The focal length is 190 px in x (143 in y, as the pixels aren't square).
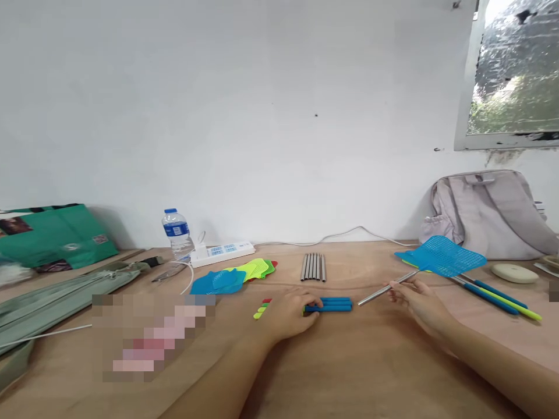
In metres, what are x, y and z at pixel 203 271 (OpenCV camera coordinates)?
(-0.222, 0.248, 0.609)

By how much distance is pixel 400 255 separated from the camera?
514 mm

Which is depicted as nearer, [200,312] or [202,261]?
[200,312]

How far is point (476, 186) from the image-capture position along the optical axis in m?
0.517

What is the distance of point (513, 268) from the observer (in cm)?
36.0

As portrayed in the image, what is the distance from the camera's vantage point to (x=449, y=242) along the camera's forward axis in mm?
333

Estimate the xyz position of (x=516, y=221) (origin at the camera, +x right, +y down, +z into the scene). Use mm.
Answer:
(702, 49, 432)

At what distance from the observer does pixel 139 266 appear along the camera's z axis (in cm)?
66.3

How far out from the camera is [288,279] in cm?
48.8

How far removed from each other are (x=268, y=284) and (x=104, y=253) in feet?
2.383

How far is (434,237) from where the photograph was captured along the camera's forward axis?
0.361 meters

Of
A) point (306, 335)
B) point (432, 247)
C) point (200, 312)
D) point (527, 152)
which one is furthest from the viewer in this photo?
point (527, 152)

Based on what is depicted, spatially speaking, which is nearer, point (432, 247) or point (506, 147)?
point (432, 247)

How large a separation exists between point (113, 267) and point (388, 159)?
99.7 centimetres

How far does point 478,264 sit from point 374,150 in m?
0.507

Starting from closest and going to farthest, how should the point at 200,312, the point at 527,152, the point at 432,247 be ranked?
the point at 432,247
the point at 200,312
the point at 527,152

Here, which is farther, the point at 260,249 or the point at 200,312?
the point at 260,249

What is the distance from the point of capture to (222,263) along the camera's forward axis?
0.640 meters

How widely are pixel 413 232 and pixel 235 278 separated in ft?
2.116

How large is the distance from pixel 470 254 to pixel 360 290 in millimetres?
247

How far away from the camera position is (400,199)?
2.037ft

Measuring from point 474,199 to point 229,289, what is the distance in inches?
31.85

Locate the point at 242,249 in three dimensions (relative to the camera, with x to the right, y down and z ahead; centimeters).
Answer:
(-12.7, 19.0, 69.8)
